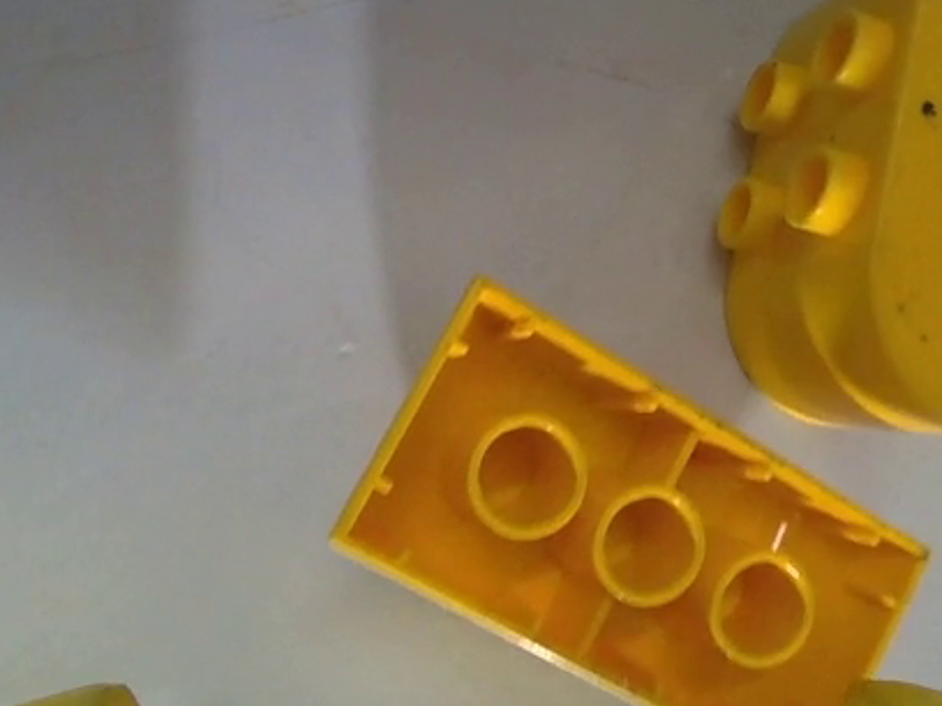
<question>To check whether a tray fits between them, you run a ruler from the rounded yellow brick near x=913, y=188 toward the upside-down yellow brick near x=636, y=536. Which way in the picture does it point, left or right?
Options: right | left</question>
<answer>left</answer>
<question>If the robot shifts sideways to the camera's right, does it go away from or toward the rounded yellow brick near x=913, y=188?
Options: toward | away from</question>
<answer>toward</answer>
